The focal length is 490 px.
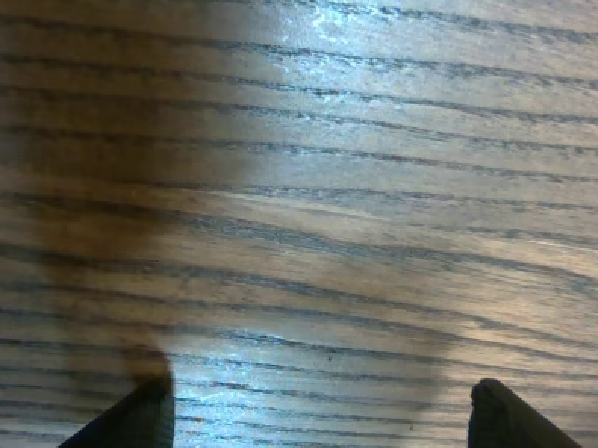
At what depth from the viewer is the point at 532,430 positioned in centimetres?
7.2

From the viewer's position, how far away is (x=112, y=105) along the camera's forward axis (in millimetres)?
79

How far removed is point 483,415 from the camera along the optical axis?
8.8 cm

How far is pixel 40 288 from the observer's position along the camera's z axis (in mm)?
86

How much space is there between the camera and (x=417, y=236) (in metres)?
0.097

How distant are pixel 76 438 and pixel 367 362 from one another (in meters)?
0.057

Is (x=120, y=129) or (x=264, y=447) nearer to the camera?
(x=120, y=129)

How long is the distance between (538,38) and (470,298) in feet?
0.173

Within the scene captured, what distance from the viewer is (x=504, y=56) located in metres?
0.090

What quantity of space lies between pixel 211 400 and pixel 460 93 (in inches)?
3.02

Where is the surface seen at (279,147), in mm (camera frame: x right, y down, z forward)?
(-3, -13, 87)

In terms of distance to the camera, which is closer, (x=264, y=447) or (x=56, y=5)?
(x=56, y=5)

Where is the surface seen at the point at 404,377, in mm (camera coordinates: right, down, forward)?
(23, 34, 107)

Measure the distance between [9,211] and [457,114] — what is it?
80 mm

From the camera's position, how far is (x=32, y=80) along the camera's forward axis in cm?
7.6

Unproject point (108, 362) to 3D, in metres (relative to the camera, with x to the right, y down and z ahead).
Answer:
(-0.036, 0.026, 0.092)

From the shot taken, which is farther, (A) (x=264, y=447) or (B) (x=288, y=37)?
(A) (x=264, y=447)

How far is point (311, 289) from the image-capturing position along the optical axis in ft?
0.315

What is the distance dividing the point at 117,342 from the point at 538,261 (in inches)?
3.45

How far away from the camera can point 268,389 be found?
0.101 meters

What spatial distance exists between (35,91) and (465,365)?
10.0 centimetres
